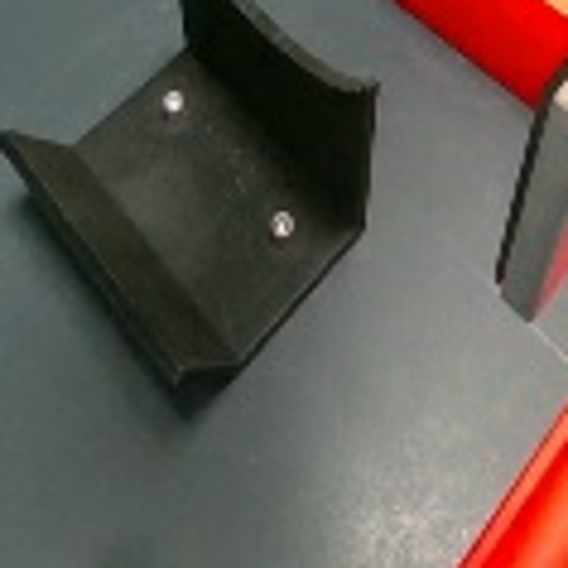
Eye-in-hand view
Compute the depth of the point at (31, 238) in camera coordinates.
Close to 344 millimetres.
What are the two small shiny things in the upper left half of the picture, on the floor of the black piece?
They look like metal screw heads.
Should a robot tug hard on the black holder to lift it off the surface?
No, it may be fixed in place, so it shouldn't be forced.
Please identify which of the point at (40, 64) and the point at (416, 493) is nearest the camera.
The point at (416, 493) sits closer.
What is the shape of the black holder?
An open trough with angled sides
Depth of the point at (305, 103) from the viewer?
About 316 millimetres from the camera.
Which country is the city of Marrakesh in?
Morocco
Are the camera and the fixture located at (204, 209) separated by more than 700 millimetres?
no
